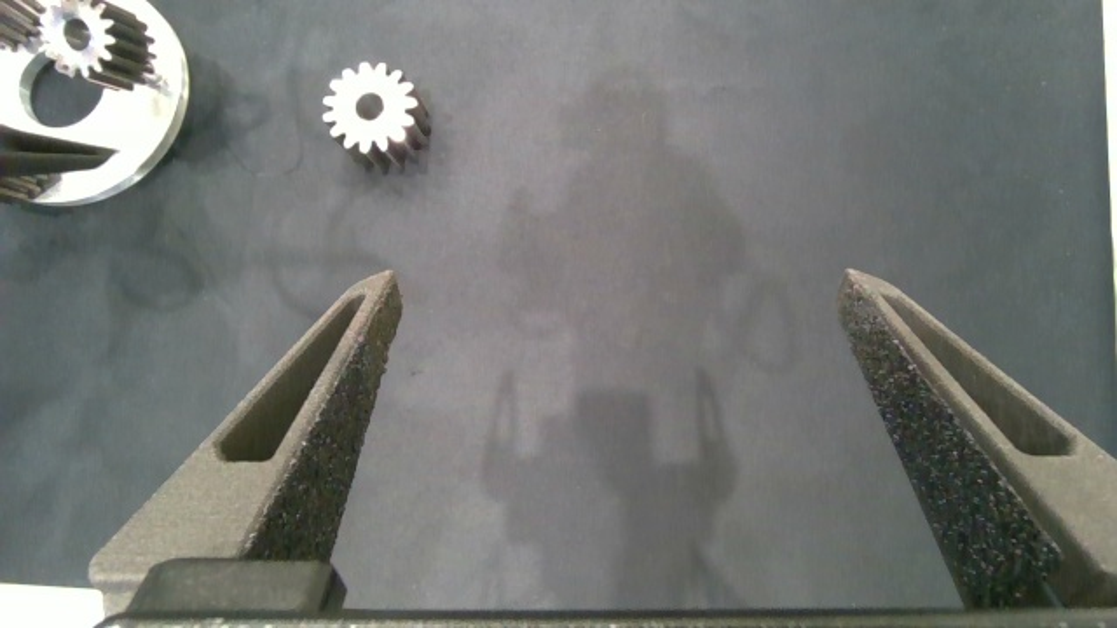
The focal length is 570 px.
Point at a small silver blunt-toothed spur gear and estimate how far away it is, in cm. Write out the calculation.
Pixel: (377, 119)
Opposite edges: (340, 77), (413, 150)
Size in pixels = √((413 − 340)² + (150 − 77)²) = 103 px
Real size ≈ 5.2 cm
Depth = focal length × real size ÷ size in pixels = 570 × 5.2 ÷ 103 = 28.8 cm
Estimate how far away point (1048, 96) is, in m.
0.32
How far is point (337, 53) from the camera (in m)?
0.33
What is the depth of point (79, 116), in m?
0.33
